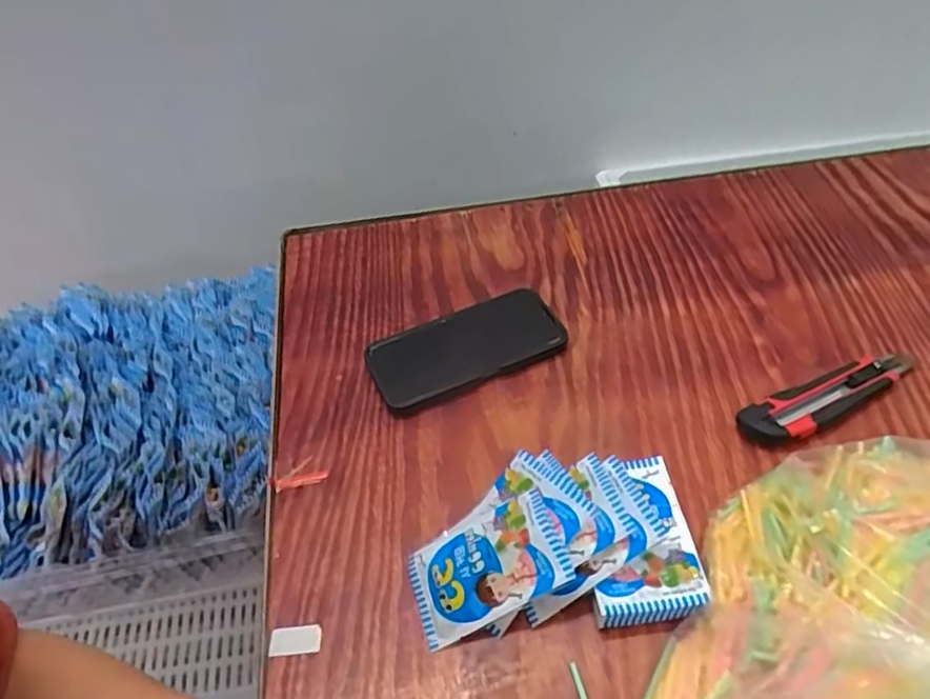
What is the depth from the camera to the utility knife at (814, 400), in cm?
51.7
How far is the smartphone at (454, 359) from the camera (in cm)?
57.2
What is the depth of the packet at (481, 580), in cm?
42.5
